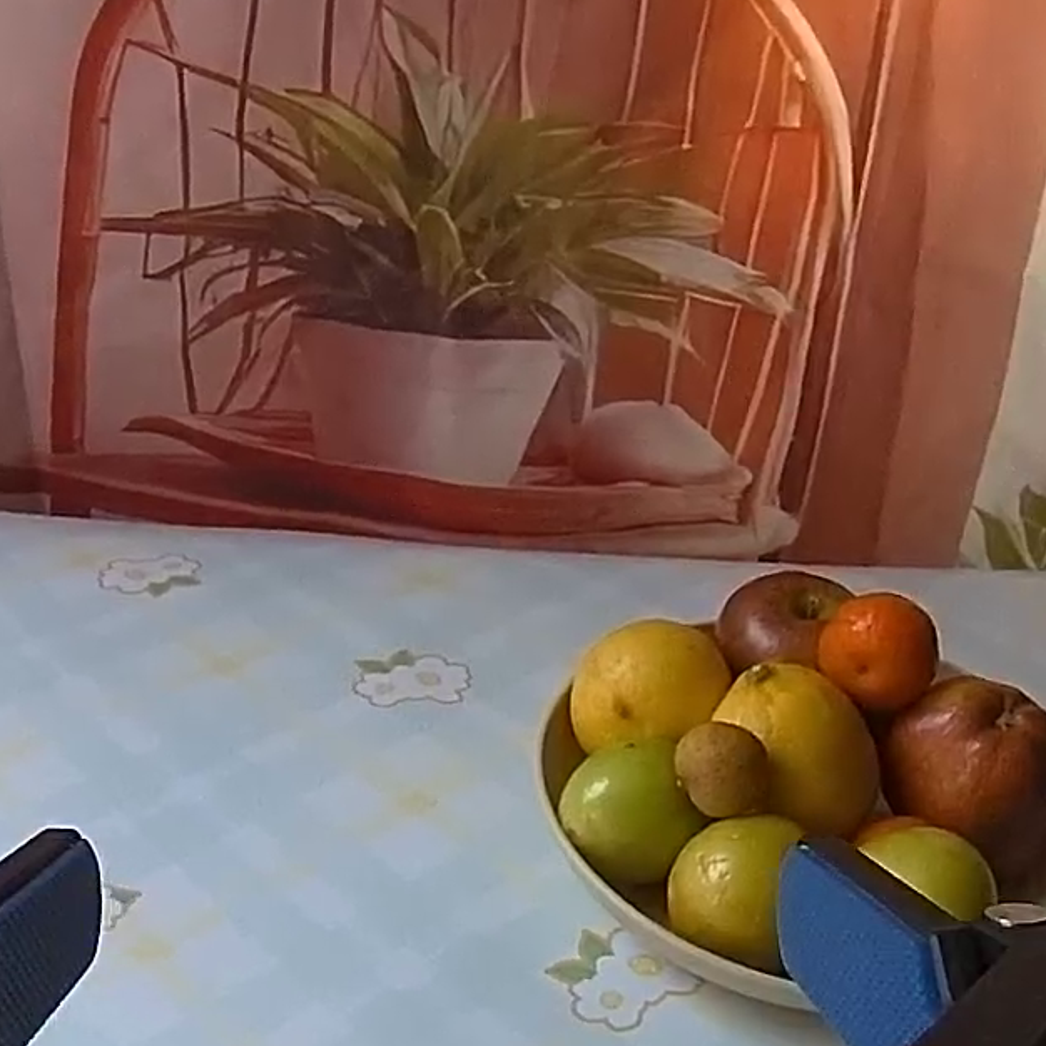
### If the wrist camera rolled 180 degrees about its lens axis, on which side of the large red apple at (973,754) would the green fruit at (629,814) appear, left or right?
right

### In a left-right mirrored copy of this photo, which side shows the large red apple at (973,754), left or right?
left

